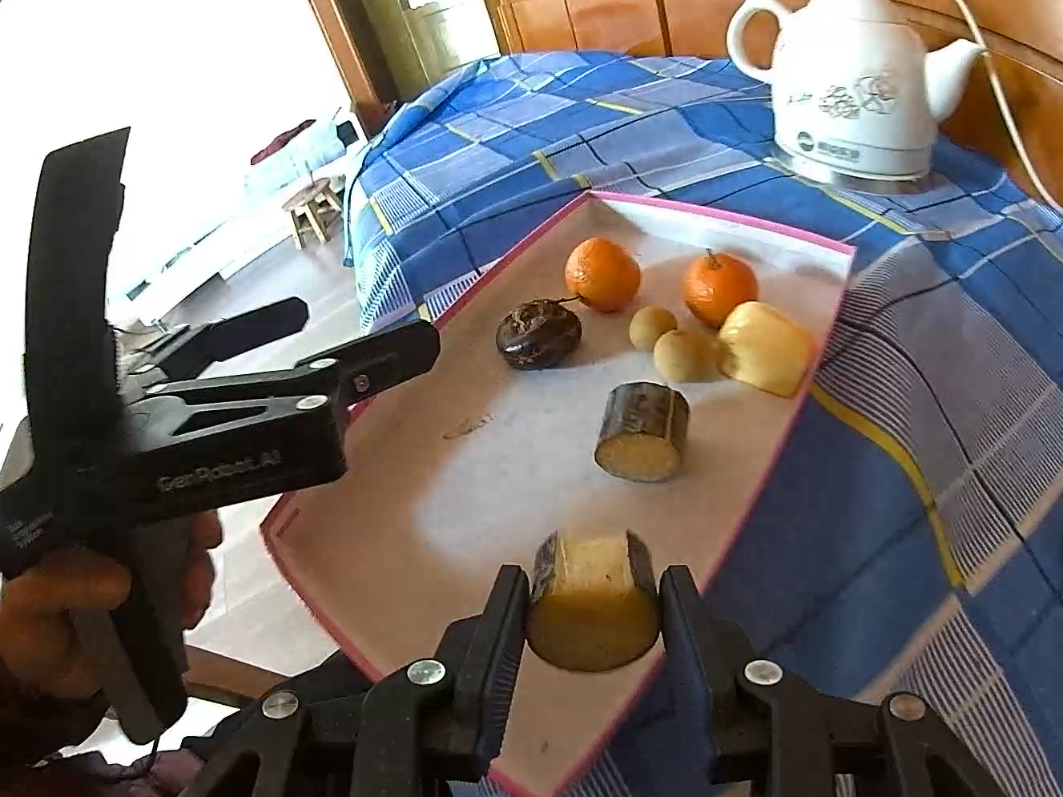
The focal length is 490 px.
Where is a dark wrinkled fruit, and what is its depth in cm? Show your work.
Pixel: (537, 335)
Endpoints: (495, 335), (582, 335)
Span in pixels = 582 - 495 = 87 px
Real span: about 4.6 cm
Depth = focal length * real span / span in pixels = 490 * 4.6 / 87 = 25.9 cm
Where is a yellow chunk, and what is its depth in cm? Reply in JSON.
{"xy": [768, 349], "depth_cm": 21.0}
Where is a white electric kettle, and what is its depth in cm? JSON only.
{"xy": [852, 89], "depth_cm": 25.5}
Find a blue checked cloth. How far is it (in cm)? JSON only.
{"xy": [1004, 385], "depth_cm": 20.2}
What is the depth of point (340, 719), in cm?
6.7
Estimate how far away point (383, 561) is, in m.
0.21
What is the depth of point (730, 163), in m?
0.37
